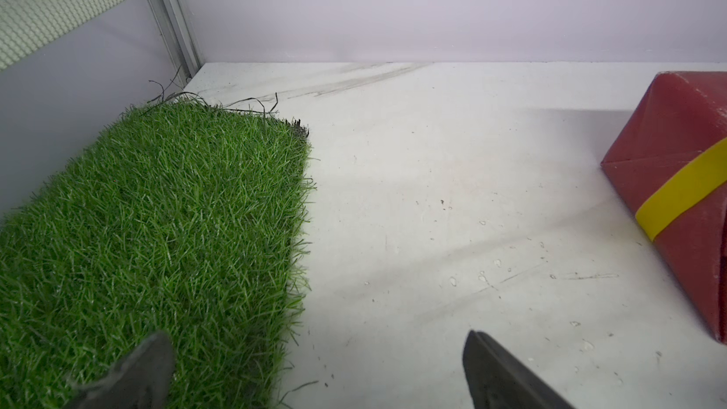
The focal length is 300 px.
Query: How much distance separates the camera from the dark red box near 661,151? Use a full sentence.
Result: The dark red box near 661,151 appears at a camera distance of 0.184 m.
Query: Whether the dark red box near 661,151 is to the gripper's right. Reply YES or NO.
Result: YES
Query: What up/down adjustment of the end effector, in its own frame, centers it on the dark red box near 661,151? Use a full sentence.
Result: In the gripper's frame, the vertical correction needed to align with the dark red box near 661,151 is 0.021 m up.
